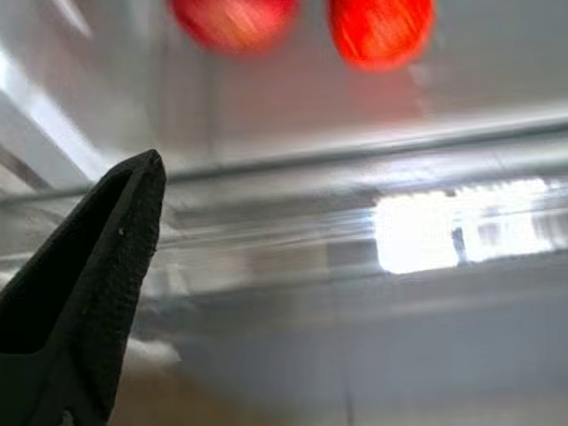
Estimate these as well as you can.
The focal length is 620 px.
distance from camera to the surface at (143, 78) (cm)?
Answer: Approx. 37.9 centimeters.
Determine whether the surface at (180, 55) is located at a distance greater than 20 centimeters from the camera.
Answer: Yes.
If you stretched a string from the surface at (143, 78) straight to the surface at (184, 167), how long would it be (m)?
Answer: Approx. 0.059 meters.
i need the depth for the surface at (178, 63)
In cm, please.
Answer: Approx. 38.1 centimeters.
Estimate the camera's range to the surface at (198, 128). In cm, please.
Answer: Approx. 38.4 centimeters.
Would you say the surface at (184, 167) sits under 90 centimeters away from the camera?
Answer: Yes.
